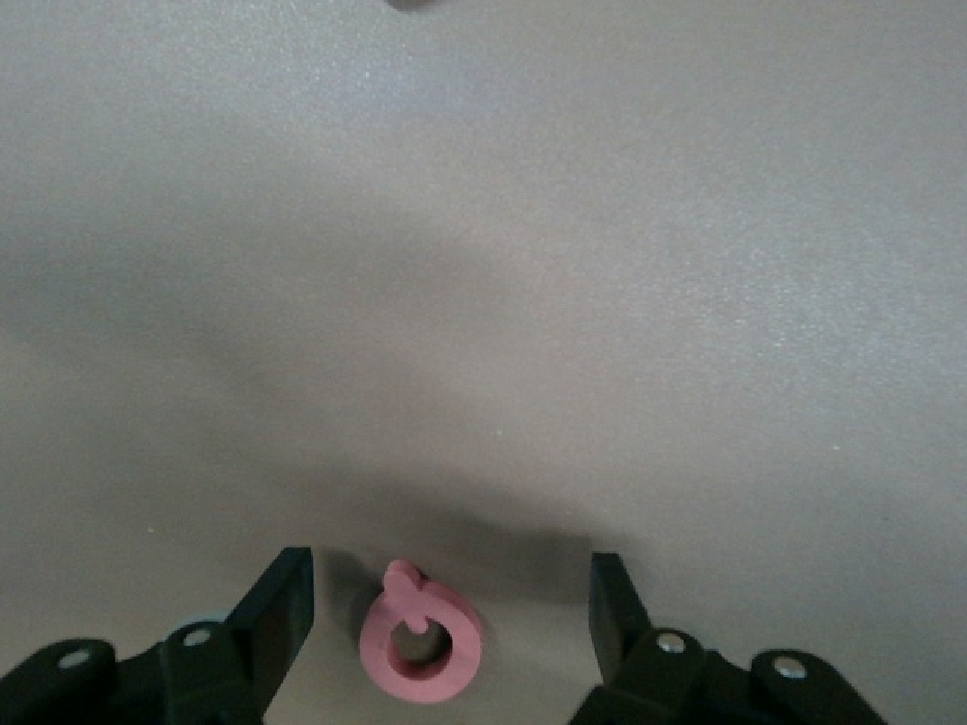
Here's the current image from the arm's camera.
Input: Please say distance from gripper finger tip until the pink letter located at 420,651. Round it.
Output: Around 2cm
